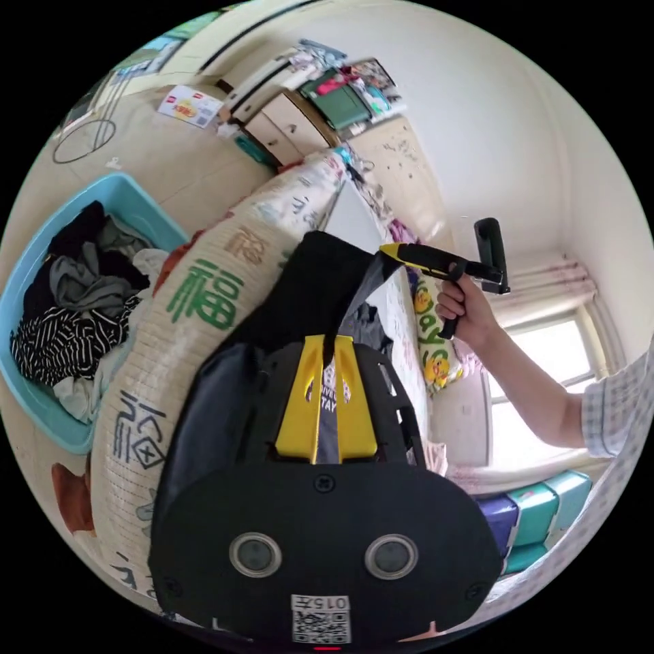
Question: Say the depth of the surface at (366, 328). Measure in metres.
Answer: 0.647 m

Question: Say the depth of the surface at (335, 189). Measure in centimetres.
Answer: 79.8 cm

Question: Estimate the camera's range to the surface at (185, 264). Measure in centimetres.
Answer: 26.1 cm

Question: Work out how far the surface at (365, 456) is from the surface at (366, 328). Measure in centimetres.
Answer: 60.2 cm

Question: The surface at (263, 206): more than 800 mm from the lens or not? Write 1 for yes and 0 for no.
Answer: 0

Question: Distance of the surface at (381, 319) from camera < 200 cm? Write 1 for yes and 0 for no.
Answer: 1

